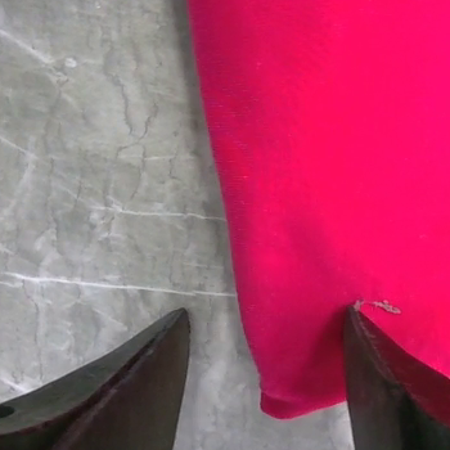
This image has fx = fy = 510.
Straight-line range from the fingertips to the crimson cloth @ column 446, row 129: 7 centimeters.
